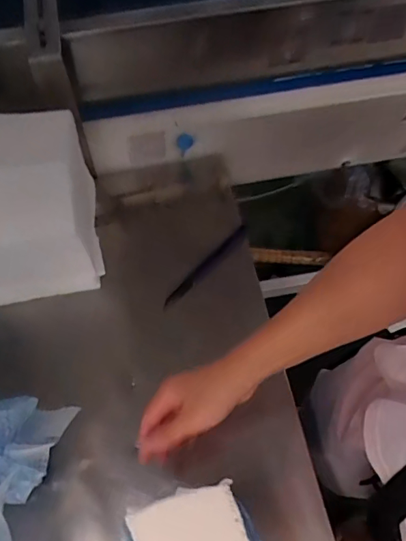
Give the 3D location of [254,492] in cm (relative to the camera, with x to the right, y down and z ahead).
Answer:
(7.3, 31.4, 67.3)

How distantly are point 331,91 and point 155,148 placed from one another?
27.5 cm

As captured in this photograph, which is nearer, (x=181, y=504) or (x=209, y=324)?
(x=181, y=504)

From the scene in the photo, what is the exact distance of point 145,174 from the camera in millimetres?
698

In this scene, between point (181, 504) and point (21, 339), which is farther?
point (21, 339)

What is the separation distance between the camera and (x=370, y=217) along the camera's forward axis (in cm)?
133.9

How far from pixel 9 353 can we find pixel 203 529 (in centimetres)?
40.1

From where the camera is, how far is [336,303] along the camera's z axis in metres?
0.381

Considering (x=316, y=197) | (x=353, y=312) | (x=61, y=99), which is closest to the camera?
(x=353, y=312)

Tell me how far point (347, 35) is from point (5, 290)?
581 mm

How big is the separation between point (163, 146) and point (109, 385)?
1.127 ft

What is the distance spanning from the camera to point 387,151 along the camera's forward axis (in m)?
0.868

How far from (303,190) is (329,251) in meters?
0.300

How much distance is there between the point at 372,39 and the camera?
700mm

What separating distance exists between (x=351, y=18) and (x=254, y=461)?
2.054 feet

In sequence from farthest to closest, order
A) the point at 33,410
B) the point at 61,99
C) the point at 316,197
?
the point at 316,197, the point at 61,99, the point at 33,410

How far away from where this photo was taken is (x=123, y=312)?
655 millimetres

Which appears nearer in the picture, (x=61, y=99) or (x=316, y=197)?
(x=61, y=99)

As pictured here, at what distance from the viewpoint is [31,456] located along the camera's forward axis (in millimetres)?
466

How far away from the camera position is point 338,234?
1.417 m

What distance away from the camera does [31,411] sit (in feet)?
1.661

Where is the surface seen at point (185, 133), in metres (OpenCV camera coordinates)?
(-0.026, -0.197, 0.684)

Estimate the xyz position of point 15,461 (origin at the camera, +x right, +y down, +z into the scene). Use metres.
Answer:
(-0.184, 0.187, 0.457)
